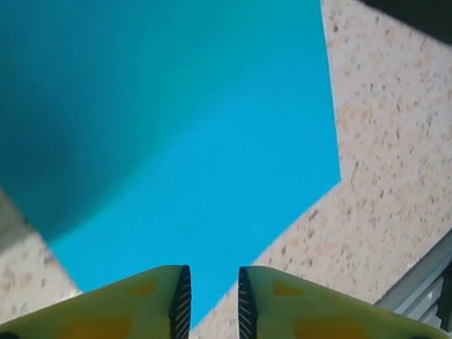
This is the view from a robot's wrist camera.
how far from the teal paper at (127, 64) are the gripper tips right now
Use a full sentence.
Measured at the fingertips, my distance to the teal paper at (127, 64) is 5.1 centimeters.
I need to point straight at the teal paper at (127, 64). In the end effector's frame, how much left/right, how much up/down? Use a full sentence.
It's 2.0 centimeters to the left and 3.9 centimeters up in the gripper's frame.
